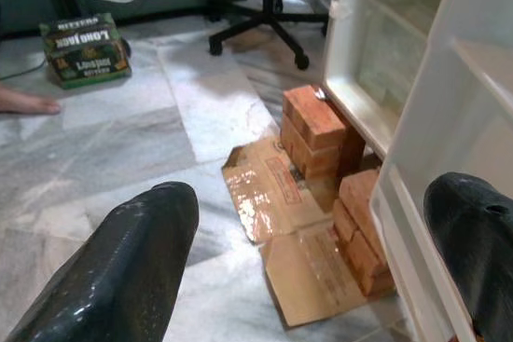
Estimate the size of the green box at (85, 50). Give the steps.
Physical size ≈ 22.5 cm
Edges: (79, 19), (92, 83)
Size in the image = √((92 − 79)² + (83 − 19)²) = 65 px
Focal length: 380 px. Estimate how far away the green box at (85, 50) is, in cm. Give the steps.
Depth = focal length × physical size / size in the image = 380 × 22.5 / 65 = 131.5 cm
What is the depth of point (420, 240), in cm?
52.7
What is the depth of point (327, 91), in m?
1.004
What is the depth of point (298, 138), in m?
1.034
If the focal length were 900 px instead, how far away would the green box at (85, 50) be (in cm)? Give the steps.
Depth = focal length × physical size / size in the image = 900 × 22.5 / 65 = 311.5 cm
